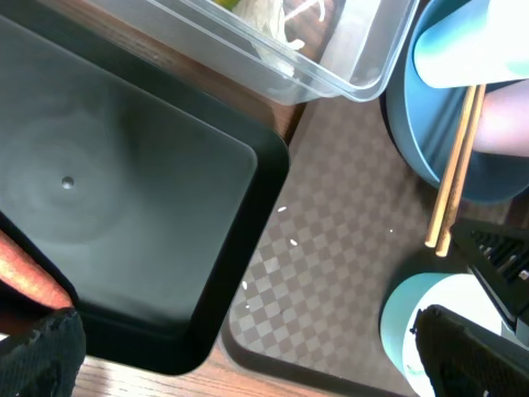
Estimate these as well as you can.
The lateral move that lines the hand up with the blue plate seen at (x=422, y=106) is 0.17 meters to the right.
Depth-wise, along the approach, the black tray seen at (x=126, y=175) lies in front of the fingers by 0.17 meters.
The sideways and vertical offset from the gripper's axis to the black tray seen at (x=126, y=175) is 0.09 meters to the left and 0.03 meters down.
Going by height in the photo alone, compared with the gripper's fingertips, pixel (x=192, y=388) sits lower.
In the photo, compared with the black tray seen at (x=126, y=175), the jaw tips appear lower.
